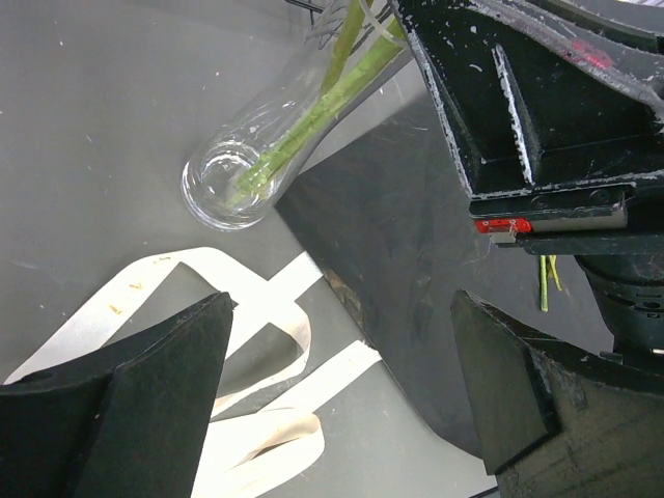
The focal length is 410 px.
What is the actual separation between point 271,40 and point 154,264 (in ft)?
0.732

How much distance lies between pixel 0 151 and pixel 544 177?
29.8 cm

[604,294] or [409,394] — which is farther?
[409,394]

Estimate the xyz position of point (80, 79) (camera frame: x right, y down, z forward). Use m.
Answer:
(-0.176, -0.116, 0.274)

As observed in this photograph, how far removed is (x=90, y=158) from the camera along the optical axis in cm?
26.9

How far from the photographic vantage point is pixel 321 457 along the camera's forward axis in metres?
0.312

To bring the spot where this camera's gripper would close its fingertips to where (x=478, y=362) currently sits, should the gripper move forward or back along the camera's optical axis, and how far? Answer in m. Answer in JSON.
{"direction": "back", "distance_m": 0.031}

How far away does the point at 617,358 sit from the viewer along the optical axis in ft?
0.742

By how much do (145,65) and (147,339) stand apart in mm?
273

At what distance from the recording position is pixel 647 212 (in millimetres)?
127

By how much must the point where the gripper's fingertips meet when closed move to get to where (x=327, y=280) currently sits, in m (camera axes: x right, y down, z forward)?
(-0.009, 0.007, 0.192)

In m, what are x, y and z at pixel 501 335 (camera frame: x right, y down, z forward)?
(0.041, 0.022, 0.101)

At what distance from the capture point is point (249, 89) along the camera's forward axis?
338 mm

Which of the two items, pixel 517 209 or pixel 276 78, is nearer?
pixel 517 209

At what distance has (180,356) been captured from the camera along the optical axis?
10.3 cm

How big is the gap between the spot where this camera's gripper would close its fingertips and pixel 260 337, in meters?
0.172

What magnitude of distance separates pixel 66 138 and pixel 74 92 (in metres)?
0.034

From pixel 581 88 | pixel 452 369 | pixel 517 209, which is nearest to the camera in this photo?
pixel 581 88

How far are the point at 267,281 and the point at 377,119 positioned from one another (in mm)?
202

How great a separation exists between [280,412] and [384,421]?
9.9cm

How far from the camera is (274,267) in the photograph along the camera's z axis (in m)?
0.320

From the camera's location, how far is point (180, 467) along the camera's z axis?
0.103m

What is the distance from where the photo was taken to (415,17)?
12.0 cm

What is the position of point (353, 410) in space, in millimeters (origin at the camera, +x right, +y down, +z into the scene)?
(13, 132, 333)

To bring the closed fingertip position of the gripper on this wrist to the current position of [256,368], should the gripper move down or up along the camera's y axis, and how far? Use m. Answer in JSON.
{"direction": "down", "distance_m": 0.069}

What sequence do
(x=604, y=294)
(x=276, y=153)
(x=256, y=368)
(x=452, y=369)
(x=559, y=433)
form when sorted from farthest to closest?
(x=452, y=369), (x=256, y=368), (x=276, y=153), (x=604, y=294), (x=559, y=433)

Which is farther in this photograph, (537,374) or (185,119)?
(185,119)
